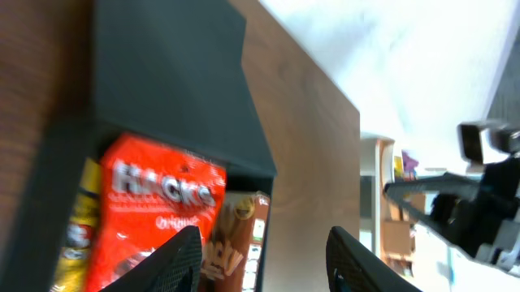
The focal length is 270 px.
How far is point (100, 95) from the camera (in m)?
0.155
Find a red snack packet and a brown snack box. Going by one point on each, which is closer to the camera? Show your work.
Red snack packet: at (163, 185), depth ≈ 19.8 cm
Brown snack box: at (236, 242), depth ≈ 26.5 cm
Comparison: 19.8 < 26.5
Closer to the camera: red snack packet
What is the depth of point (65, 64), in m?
0.207
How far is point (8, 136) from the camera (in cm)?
17.8
